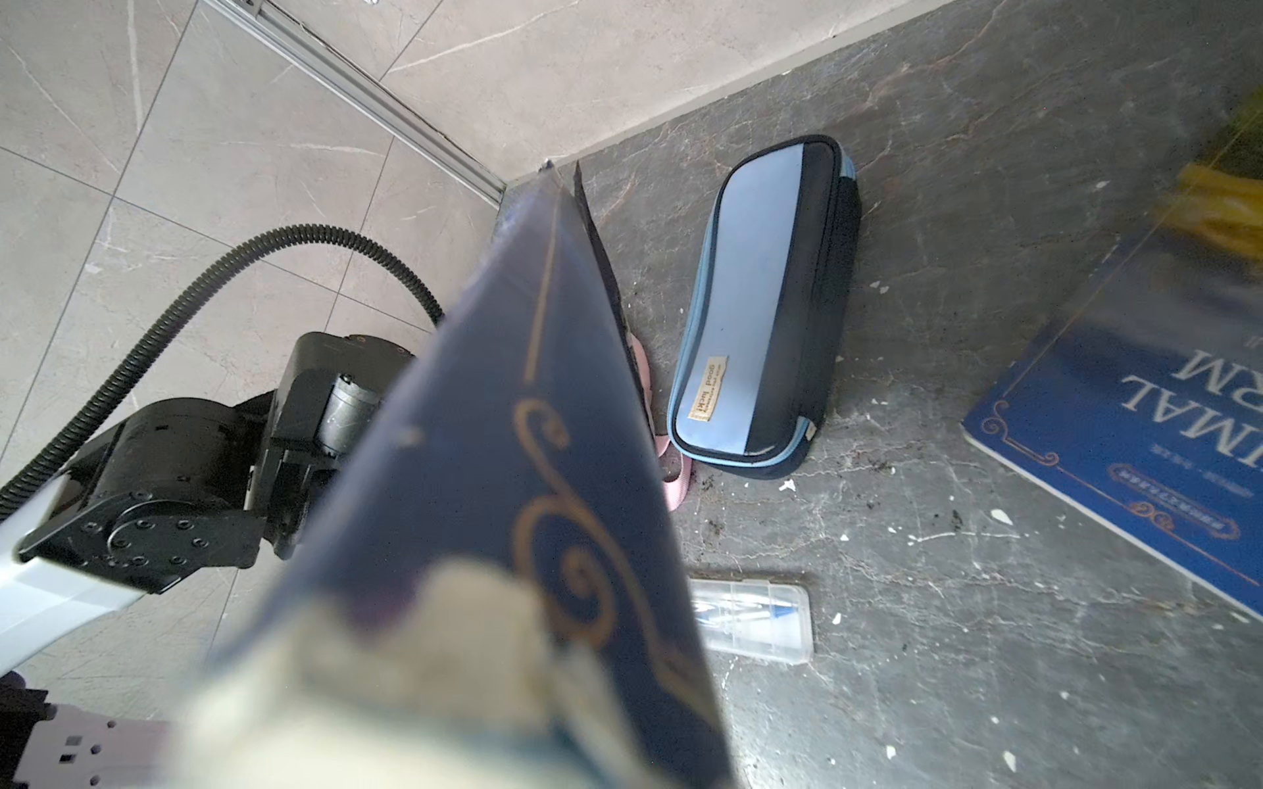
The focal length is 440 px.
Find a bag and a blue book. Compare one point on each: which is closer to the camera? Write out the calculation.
Bag: pixel (783, 231), depth ≈ 32.4 cm
Blue book: pixel (1120, 415), depth ≈ 20.2 cm
Depths: 20.2 < 32.4
Closer to the camera: blue book
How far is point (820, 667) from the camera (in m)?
0.27
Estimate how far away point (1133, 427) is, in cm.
19.9
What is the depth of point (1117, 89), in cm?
24.8
